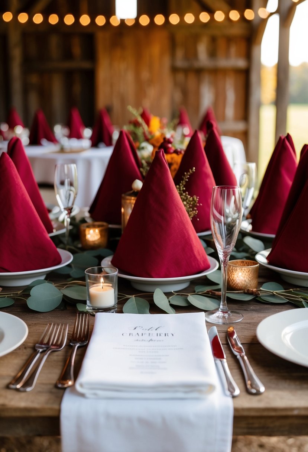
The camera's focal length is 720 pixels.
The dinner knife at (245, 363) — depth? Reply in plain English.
I'd say 40.7 in.

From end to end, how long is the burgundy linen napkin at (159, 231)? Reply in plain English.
My estimate is 9.0 in.

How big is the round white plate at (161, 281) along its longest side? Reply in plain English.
8.3 in or so.

